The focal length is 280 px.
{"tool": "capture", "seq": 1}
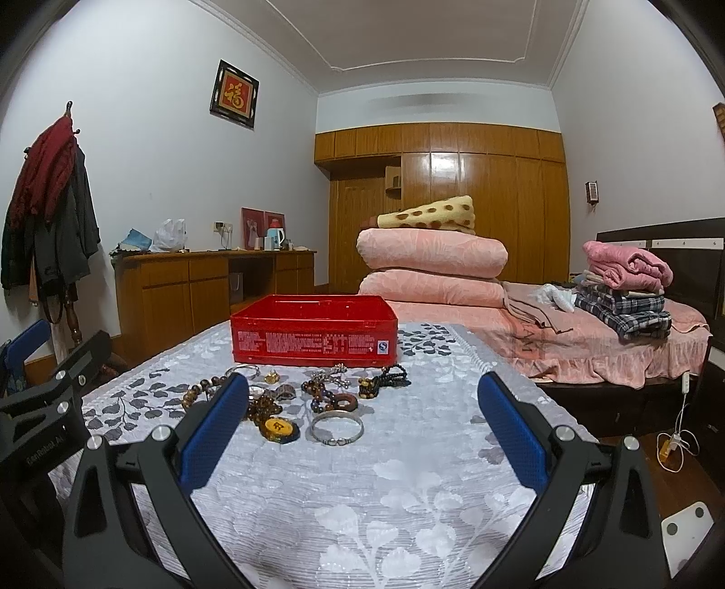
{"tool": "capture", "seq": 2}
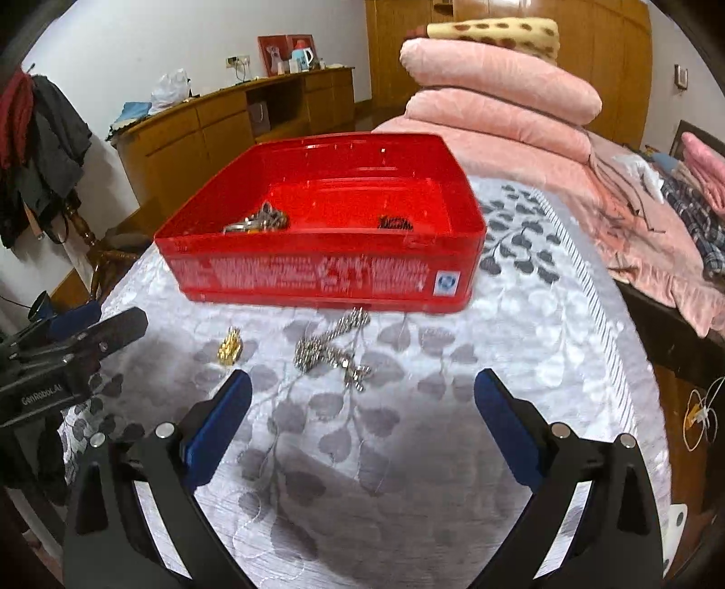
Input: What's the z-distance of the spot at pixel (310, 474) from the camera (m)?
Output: 0.13 m
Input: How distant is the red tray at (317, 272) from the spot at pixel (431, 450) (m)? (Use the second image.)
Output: 0.13 m
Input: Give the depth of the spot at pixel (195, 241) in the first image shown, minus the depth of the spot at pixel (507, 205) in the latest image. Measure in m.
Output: 1.73 m
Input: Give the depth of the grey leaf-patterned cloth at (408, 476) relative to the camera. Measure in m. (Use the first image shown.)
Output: 0.17 m
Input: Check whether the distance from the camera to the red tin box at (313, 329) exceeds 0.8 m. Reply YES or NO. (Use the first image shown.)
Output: NO
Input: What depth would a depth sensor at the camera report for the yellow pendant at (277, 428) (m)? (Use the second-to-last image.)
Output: 0.22 m
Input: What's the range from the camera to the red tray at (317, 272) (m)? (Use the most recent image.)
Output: 0.18 m
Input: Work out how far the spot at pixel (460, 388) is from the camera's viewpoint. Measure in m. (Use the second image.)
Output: 0.15 m
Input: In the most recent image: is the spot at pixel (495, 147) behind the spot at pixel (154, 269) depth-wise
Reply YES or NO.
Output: YES
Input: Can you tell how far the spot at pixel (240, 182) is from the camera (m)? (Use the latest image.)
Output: 0.30 m
